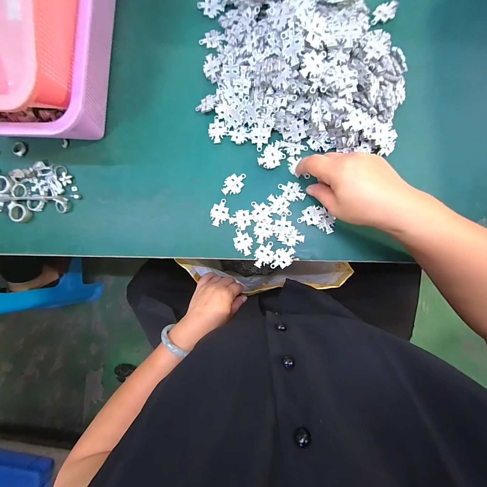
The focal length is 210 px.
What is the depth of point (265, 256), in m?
0.286
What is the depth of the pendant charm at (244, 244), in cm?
29.0
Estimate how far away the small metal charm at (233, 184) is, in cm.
29.3
